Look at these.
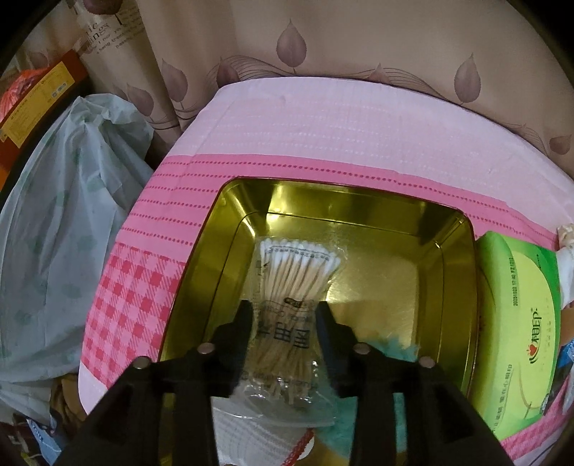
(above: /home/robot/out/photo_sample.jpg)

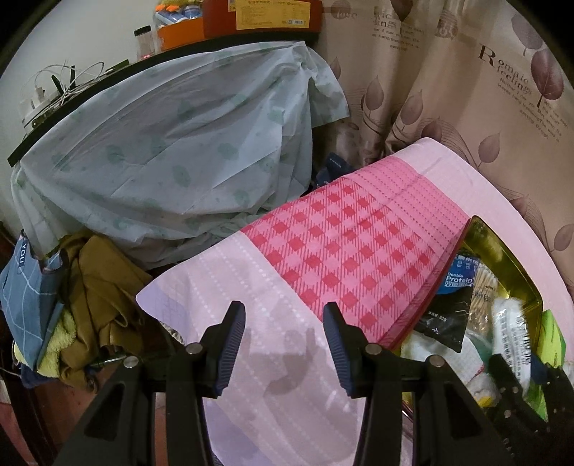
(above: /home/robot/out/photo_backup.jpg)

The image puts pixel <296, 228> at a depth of 231 mm.
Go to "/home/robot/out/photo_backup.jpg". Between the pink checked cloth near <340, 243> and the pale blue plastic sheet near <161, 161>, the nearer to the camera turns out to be the pink checked cloth.
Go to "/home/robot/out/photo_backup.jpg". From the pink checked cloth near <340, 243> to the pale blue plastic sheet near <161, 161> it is 509 mm.
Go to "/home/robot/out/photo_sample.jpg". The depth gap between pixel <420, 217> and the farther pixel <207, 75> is 176 mm.
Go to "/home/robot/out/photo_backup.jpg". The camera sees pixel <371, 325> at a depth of 175 mm.
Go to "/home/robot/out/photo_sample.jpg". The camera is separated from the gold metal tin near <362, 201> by 135 mm.
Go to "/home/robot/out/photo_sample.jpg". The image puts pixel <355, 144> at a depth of 208 mm.
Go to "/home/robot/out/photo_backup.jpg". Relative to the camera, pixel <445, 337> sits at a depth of 120 mm.
